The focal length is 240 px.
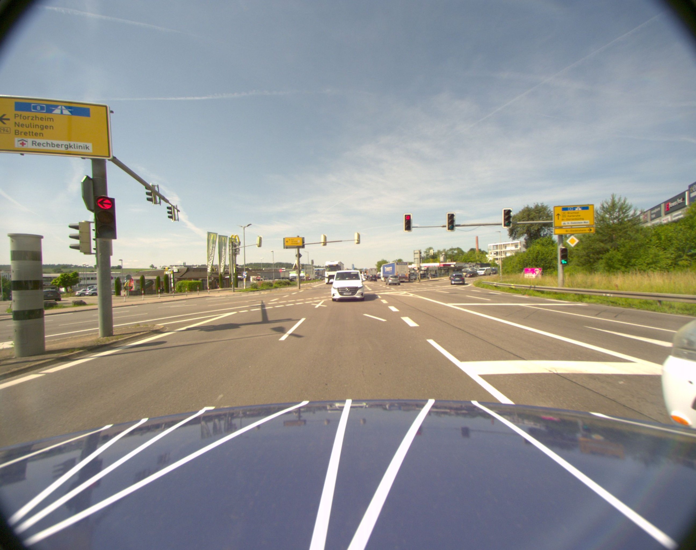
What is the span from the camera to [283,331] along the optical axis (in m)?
7.48

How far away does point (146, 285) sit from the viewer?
112ft

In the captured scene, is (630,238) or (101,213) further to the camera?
(630,238)

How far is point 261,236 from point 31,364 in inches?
978

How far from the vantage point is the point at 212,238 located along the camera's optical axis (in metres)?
37.9

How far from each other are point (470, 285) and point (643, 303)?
23830 millimetres

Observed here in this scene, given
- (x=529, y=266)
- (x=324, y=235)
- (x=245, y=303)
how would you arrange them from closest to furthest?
(x=245, y=303) → (x=324, y=235) → (x=529, y=266)

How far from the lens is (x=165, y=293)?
1362 inches

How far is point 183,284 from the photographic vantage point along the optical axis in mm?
36656

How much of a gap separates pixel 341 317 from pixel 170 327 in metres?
6.41

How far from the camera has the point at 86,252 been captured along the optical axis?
6520 millimetres

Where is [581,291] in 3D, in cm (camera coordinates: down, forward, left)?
(81, 1418, -1345)

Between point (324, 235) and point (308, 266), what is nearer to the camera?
point (324, 235)

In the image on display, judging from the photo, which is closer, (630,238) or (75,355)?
(75,355)

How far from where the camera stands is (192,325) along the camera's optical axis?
9196mm

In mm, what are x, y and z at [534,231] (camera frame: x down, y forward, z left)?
(-9779, 51191, -38786)

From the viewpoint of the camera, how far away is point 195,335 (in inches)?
292

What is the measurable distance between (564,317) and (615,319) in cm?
164

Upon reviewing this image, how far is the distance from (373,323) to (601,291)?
639 inches

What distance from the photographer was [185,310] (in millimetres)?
14580

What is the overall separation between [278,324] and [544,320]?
944 cm

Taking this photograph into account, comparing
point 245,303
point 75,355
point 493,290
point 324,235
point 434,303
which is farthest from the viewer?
point 324,235

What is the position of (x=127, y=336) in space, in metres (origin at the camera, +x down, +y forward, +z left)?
(1.78, 7.38, 6.69)
